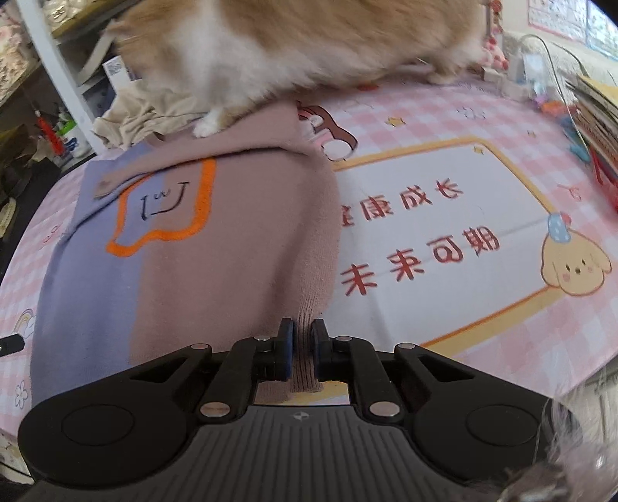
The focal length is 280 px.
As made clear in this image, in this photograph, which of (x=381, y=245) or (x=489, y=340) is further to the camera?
(x=381, y=245)

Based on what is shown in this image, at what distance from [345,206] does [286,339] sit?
0.17 meters

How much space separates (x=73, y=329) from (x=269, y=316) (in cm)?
21.9

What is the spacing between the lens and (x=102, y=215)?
0.32 meters

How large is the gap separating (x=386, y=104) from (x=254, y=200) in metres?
0.25

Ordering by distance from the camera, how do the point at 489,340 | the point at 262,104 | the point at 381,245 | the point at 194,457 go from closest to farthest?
the point at 194,457 → the point at 489,340 → the point at 381,245 → the point at 262,104

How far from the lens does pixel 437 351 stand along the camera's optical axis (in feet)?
0.52

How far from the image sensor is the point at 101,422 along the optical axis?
0.04 meters

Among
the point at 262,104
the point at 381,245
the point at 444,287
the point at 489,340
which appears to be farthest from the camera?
the point at 262,104

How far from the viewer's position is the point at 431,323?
0.17m

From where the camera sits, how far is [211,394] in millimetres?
62

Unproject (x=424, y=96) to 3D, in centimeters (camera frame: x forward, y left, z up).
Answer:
(36.1, -19.2, 24.5)

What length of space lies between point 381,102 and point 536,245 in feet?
0.97

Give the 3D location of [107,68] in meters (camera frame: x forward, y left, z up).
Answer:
(0.390, 0.385, 0.380)

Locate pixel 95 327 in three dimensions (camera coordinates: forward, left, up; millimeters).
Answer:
(212, 187, -65)

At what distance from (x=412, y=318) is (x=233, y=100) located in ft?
1.12

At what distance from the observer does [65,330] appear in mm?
220

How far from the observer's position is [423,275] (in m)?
0.19

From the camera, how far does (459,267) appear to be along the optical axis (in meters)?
0.19

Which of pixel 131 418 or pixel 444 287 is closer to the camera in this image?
pixel 131 418

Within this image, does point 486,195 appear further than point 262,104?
No

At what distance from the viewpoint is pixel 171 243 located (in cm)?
25.0

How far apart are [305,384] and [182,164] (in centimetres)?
29.9
